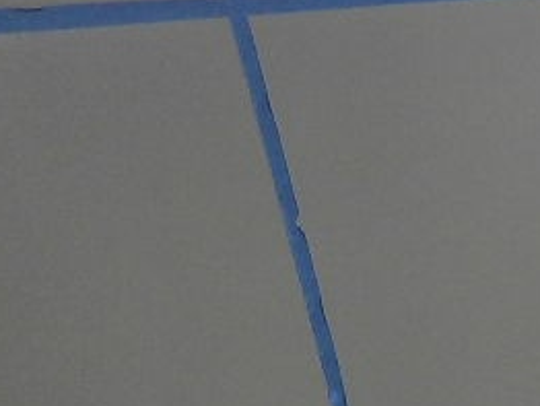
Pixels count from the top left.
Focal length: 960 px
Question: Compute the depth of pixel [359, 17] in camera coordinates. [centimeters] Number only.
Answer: 48.8

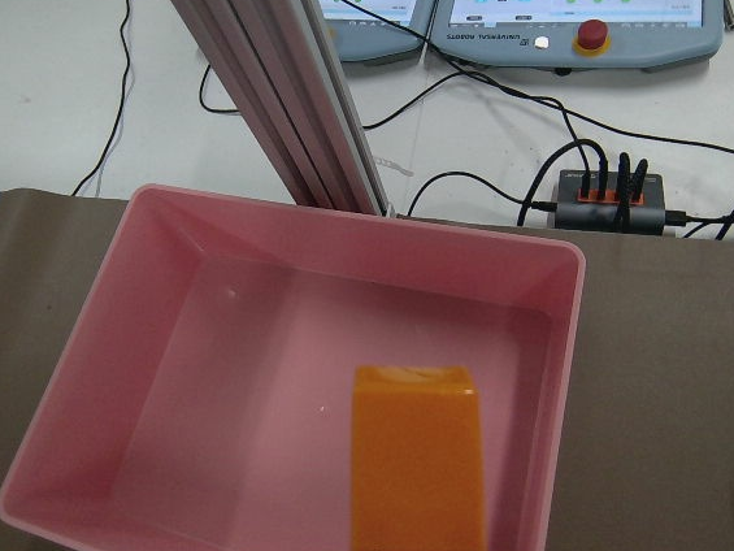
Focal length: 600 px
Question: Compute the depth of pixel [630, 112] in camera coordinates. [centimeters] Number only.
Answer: 62.4

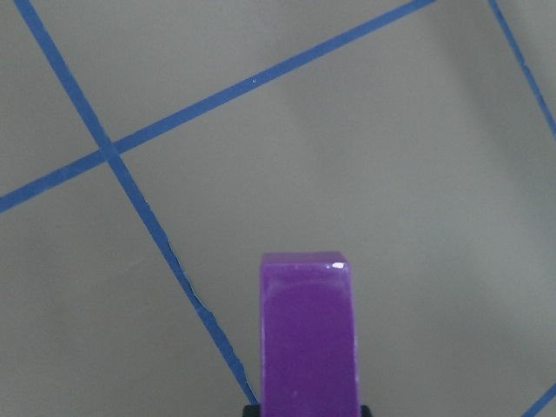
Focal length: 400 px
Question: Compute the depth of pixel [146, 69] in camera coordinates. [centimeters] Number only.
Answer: 31.3

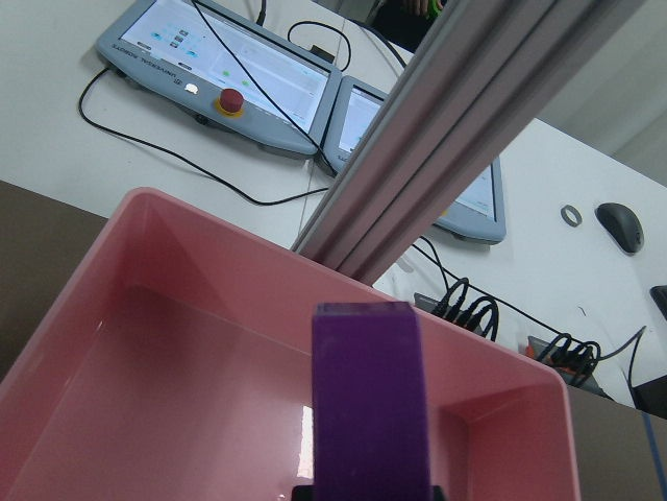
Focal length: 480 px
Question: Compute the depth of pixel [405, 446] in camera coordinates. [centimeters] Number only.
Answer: 12.8

